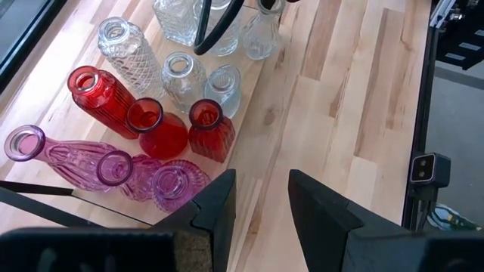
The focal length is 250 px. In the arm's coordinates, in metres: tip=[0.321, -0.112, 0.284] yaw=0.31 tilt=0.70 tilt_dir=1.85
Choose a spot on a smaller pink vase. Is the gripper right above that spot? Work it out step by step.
Smaller pink vase: at (180, 180)
Spot straight below the gripper: (246, 214)
Error right in the image: about -0.070 m
Error up in the image: about 0.024 m
Image right, in the arm's axes = (cos(yaw), sin(yaw)) = (cos(0.31), sin(0.31)) = (0.952, 0.305)
Image up, in the arm's axes = (-sin(yaw), cos(yaw)) = (-0.305, 0.952)
Move = error right * image right + error up * image up = -0.070 * (0.952, 0.305) + 0.024 * (-0.305, 0.952) = (-0.074, 0.001) m
New position = tip + move = (0.321, -0.112) + (-0.074, 0.001) = (0.247, -0.111) m
Length of the move = sqrt((-0.074)^2 + 0.001^2) = 0.074 m
Lined up (within 0.02 m)? 0.074 >= 0.02, so no
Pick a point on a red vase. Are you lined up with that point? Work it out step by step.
Red vase: at (160, 127)
Spot straight below the gripper: (246, 214)
Error right in the image: about -0.107 m
Error up in the image: about 0.094 m
Image right, in the arm's axes = (cos(yaw), sin(yaw)) = (cos(0.31), sin(0.31)) = (0.952, 0.305)
Image up, in the arm's axes = (-sin(yaw), cos(yaw)) = (-0.305, 0.952)
Move = error right * image right + error up * image up = -0.107 * (0.952, 0.305) + 0.094 * (-0.305, 0.952) = (-0.131, 0.057) m
New position = tip + move = (0.321, -0.112) + (-0.131, 0.057) = (0.190, -0.055) m
Length of the move = sqrt((-0.131)^2 + 0.057^2) = 0.143 m
Lined up (within 0.02 m)? 0.143 >= 0.02, so no
